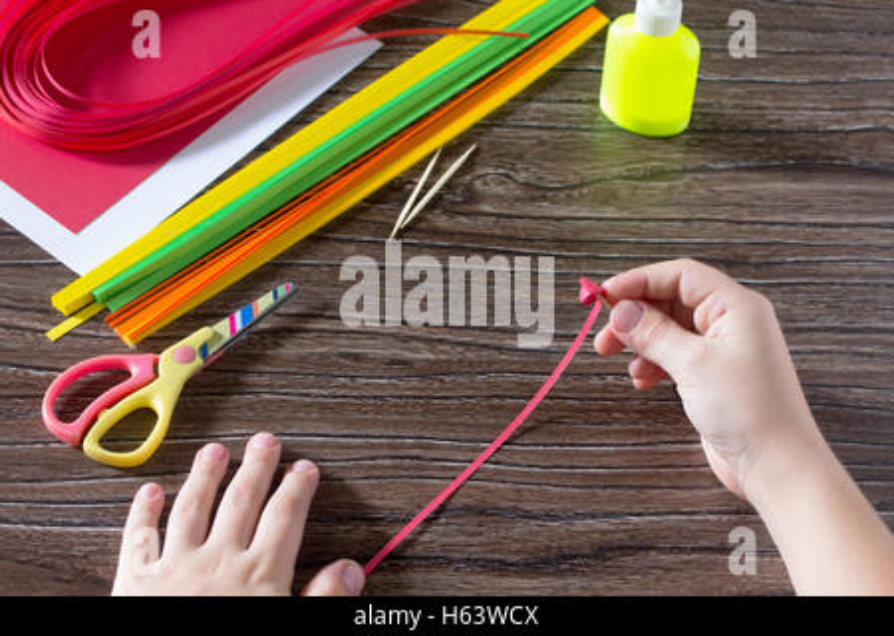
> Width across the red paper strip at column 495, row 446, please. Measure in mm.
4 millimeters
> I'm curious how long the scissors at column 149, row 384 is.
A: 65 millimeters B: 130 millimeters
B
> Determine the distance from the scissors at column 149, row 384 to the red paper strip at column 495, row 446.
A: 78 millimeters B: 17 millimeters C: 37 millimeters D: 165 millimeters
D
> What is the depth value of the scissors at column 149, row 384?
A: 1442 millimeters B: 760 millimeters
B
